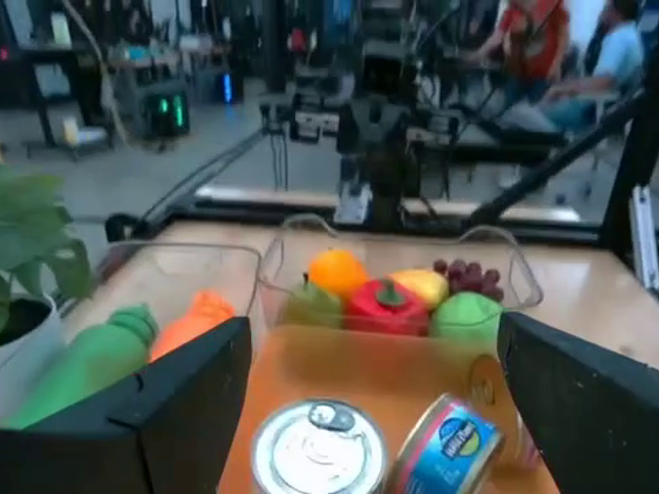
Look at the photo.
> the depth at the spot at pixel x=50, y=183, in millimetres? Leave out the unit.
316
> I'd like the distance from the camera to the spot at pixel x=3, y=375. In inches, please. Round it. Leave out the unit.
13
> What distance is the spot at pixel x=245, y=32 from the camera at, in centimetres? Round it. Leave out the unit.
443
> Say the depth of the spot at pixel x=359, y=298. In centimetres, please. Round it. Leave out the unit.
41
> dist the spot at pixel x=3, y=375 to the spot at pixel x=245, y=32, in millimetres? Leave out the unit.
4721
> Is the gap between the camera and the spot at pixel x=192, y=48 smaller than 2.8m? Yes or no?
no
